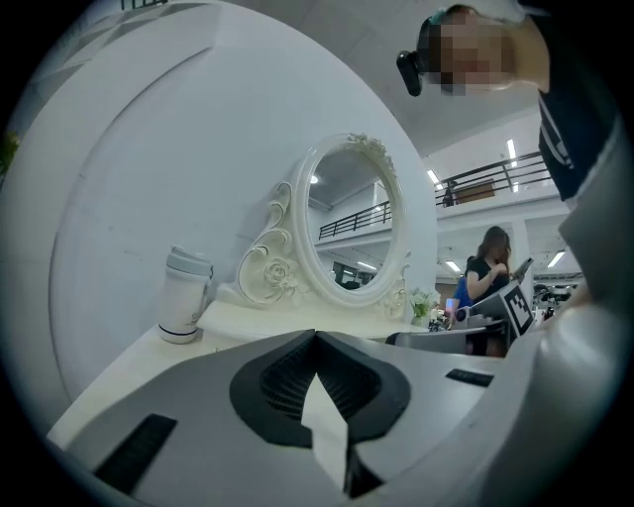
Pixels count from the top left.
Prompt: Does the gap between the lens and point (x=182, y=221) exceed 71 cm?
Response: Nope

Prompt: Does the gap between the lens and point (x=403, y=303) exceed 37 cm?
Response: Yep

Prompt: Does the gap between the lens and point (x=347, y=371) exceed 10 cm?
Response: Nope

Prompt: Does the gap between the lens and point (x=374, y=168) exceed 150 cm?
Response: Nope

Prompt: Does the gap between the lens and point (x=378, y=139) exceed 200 cm?
Response: Nope

